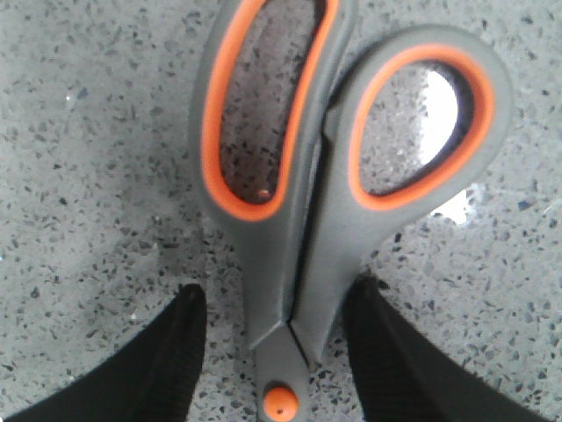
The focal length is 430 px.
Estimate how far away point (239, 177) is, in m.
0.127
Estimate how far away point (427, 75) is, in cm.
11.6
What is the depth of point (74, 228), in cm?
13.4
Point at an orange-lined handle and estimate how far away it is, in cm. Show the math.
Position in the image: (451, 56)
Edges: (356, 199), (470, 57)
Apparent size = √((470 − 356)² + (199 − 57)²) = 182 px
Physical size ≈ 4.5 cm
Distance from the camera = focal length × physical size / apparent size = 430 × 4.5 / 182 = 10.6 cm
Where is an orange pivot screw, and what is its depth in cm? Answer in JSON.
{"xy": [279, 400], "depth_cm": 12.6}
